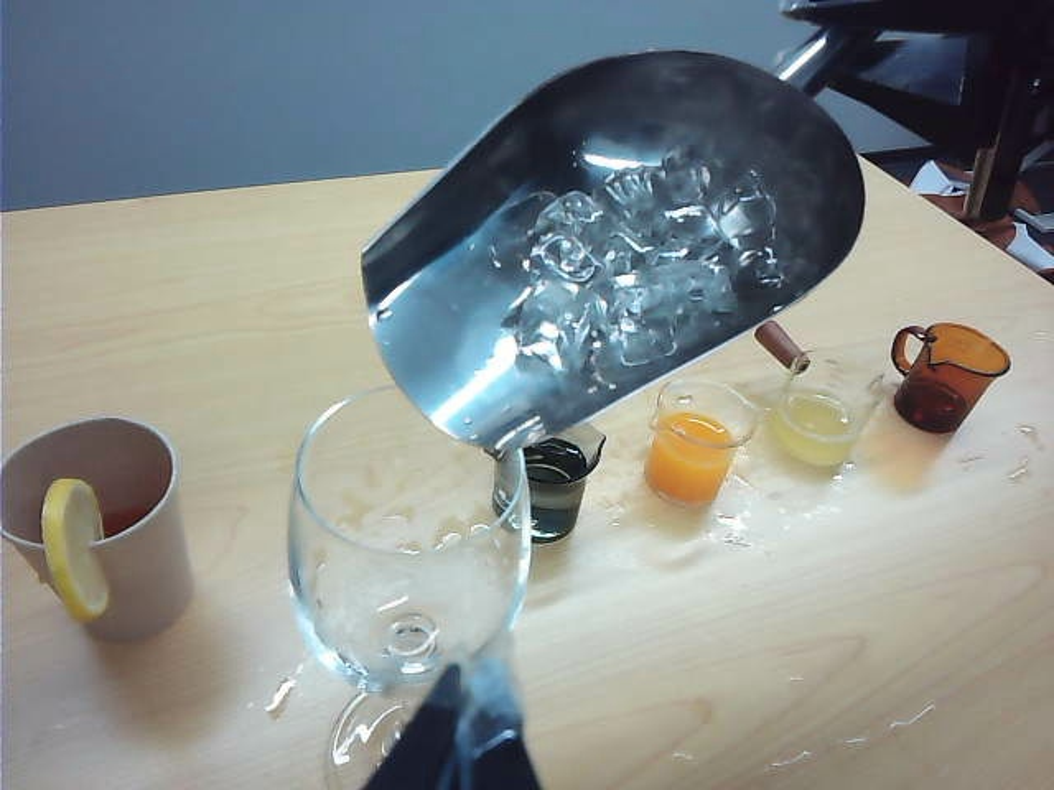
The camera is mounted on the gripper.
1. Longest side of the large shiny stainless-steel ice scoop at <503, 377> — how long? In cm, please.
close to 16.5 cm
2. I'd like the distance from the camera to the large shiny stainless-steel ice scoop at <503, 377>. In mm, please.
I'd estimate 227 mm.
